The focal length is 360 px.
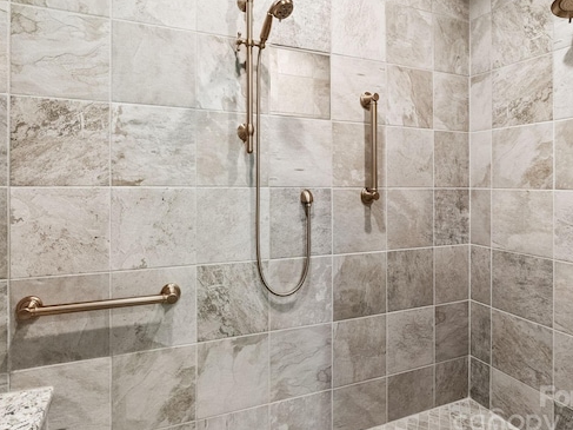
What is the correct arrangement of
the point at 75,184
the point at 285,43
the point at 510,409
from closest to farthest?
the point at 75,184, the point at 285,43, the point at 510,409

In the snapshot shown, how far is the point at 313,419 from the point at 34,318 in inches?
42.8

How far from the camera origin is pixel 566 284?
1.38 meters

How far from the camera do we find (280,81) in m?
1.36

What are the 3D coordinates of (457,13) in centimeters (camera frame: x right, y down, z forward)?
(82, -97, 170)

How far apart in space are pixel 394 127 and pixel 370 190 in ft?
1.04

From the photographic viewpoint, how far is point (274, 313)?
1.41 m

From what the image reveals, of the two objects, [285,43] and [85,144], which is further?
[285,43]

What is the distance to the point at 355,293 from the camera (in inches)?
60.4

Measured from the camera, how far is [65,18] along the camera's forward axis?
1.09 metres

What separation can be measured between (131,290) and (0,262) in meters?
0.37

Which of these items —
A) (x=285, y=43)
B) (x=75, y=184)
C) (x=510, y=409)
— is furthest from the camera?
(x=510, y=409)

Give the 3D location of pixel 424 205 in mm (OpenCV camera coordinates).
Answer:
(636, -45, 1659)

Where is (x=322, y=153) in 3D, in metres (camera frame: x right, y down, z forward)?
(0.15, -0.25, 1.45)

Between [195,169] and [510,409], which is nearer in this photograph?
[195,169]

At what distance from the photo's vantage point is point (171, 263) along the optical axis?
125cm

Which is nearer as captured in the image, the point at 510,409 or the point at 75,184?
the point at 75,184

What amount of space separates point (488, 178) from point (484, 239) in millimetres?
291

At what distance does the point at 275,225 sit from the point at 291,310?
345mm

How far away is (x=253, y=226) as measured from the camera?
1354 mm

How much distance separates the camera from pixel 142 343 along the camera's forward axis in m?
1.23

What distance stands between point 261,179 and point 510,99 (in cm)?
116

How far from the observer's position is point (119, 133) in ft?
3.83
